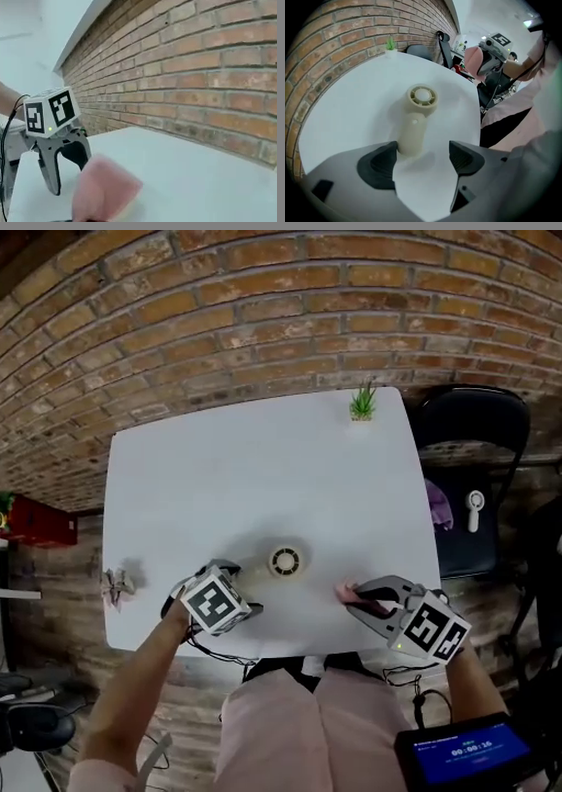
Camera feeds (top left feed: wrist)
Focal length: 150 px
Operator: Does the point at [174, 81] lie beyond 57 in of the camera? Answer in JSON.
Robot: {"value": false}
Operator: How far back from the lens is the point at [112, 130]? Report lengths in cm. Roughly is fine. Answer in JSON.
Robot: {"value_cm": 105}
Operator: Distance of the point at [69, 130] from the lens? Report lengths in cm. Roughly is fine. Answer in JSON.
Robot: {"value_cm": 25}
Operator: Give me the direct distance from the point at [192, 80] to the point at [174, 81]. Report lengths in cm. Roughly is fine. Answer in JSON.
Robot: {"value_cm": 8}
